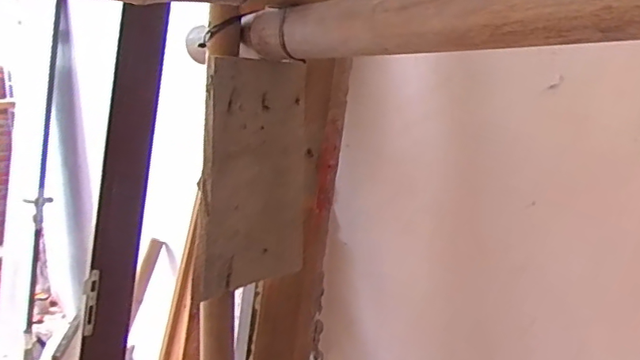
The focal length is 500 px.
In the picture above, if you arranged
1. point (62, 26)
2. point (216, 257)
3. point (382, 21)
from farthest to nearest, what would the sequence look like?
1. point (62, 26)
2. point (216, 257)
3. point (382, 21)

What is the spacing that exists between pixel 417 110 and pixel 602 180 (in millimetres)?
303

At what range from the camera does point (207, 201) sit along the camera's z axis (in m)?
0.596

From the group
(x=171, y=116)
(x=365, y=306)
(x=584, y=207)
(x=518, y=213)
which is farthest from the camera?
(x=171, y=116)

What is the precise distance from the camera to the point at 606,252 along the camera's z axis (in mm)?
692

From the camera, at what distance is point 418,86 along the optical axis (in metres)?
0.827

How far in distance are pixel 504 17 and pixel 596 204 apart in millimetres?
437

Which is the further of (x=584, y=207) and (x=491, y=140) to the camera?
(x=491, y=140)

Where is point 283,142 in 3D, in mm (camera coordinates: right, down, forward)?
(-50, -51, 678)

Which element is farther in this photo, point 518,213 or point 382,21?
point 518,213

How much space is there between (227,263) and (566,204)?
48.8 centimetres

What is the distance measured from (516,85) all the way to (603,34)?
41.0 cm

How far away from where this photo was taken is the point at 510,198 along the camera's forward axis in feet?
2.560

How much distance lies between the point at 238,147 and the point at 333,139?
0.767 feet

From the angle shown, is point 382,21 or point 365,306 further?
point 365,306

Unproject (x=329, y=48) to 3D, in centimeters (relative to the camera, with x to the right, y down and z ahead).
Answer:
(1.0, -13.9, 52.6)

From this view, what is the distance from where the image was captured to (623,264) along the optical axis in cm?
67.5

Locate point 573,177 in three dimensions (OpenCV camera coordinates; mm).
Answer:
(360, -4, 706)

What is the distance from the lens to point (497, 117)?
0.761 m

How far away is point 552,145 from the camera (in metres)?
0.716

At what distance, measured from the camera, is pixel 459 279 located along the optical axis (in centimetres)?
90.7

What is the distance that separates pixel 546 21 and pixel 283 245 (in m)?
0.452

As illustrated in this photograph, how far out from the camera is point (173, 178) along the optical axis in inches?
67.03
